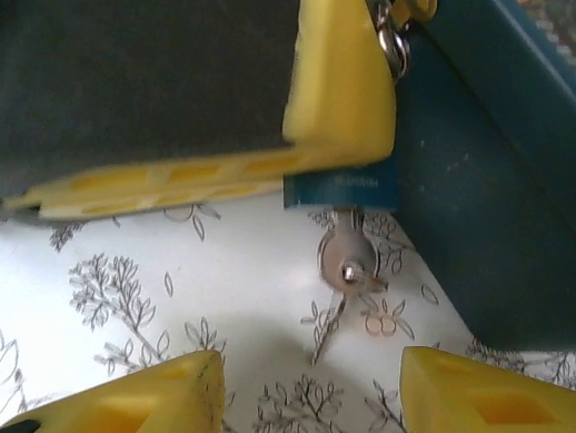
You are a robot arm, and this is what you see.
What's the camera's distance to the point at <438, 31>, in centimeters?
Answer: 7.5 cm
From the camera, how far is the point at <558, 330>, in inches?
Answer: 3.4 in
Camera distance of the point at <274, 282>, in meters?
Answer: 0.120 m
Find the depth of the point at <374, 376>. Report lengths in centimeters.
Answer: 11.6 cm
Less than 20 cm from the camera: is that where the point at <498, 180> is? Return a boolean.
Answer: true
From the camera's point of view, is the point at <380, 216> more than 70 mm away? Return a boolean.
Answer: true
